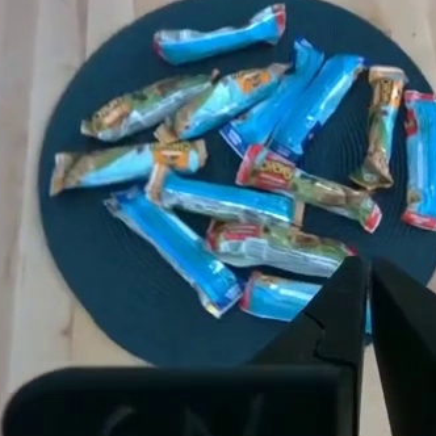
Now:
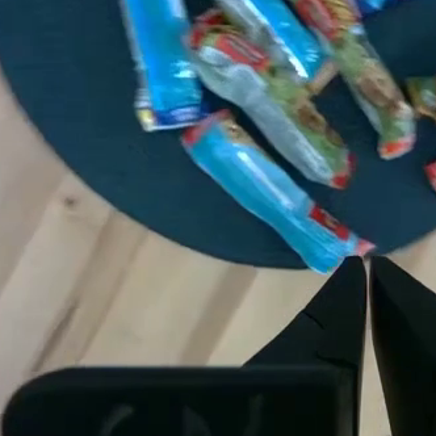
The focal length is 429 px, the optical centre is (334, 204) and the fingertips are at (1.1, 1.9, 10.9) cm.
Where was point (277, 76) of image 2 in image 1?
[271, 231]
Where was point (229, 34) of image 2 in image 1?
[228, 227]
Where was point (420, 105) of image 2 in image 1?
[367, 185]
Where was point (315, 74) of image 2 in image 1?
[292, 213]
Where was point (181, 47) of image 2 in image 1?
[207, 253]
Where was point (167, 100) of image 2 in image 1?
[217, 290]
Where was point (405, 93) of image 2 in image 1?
[352, 186]
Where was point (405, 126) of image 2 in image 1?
[367, 204]
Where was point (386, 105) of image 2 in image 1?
[346, 200]
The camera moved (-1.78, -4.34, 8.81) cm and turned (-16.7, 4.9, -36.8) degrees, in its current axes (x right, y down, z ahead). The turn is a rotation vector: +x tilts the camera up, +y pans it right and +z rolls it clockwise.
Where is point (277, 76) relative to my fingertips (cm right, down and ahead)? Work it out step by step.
In image 1: (271, 231)
Lens distortion: small
Without the rotation = (271, 231) rotated by (16.7, -4.9, 36.8) degrees = (269, 54)
Disparity in y = 54 - 76 = -22 px
Pixels from centre = 54 - 204 = -150 px
Depth = (focal length × move down - pixels from centre × move ahead) / disparity = (429 × (-4.34) - (-150) × 8.81) / (-22) = (-1861.86 - (-1321.5)) / (-22) = -540.36 / (-22) = 24.6 cm
Right of the camera = (x - centre x) × depth / focal length = (277 - 334) × 24.6 / 429 = -3.3 cm
Down from the camera = (y - centre y) × depth / focal length = (76 - 204) × 24.6 / 429 = -7.3 cm
Offset = (right, down, depth) - fingertips = (-3.3, -7.3, 24.6) - (1.1, 1.9, 10.9) = (-4.4, -9.2, 13.7) cm
Would closing now pinch that exact spot? no
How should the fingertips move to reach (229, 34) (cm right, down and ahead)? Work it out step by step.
In image 1: (228, 227)
Lens distortion: small, but the parallax is too slight for a reliable depth
Depth ≈ 24.1 cm
Right of the camera = (x - centre x) × depth / focal length = (229 - 334) × 24.1 / 429 = -5.9 cm
Down from the camera = (y - centre y) × depth / focal length = (34 - 204) × 24.1 / 429 = -9.6 cm
Offset = (right, down, depth) - fingertips = (-5.9, -9.6, 24.1) - (1.1, 1.9, 10.9) = (-7.0, -11.5, 13.2) cm
Would closing now pinch that exact spot? no
